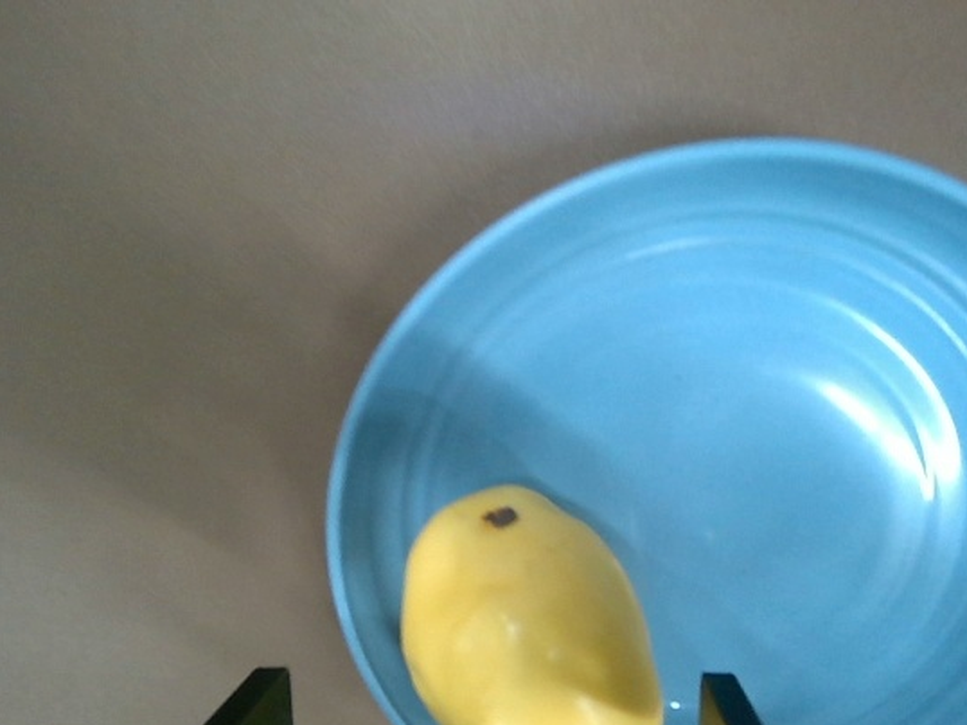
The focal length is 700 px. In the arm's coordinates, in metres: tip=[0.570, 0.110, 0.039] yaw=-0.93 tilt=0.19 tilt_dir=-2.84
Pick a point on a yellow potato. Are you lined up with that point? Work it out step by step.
Yellow potato: pixel (534, 657)
Going straight down, the gripper lands at: (501, 687)
Error right in the image ≈ 0.009 m
Error up in the image ≈ 0.021 m
Image right, in the arm's axes = (cos(yaw), sin(yaw)) = (cos(-0.93), sin(-0.93)) = (0.598, -0.802)
Image up, in the arm's axes = (-sin(yaw), cos(yaw)) = (0.802, 0.598)
Move = error right · image right + error up · image up = 0.009 · (0.598, -0.802) + 0.021 · (0.802, 0.598) = (0.022, 0.005) m
Goal = tip + move = (0.570, 0.110) + (0.022, 0.005) = (0.592, 0.115) m
Distance to move = √(0.022² + 0.005²) = 0.023 m
Lined up (within 0.02 m)? 0.023 ≥ 0.02, so no
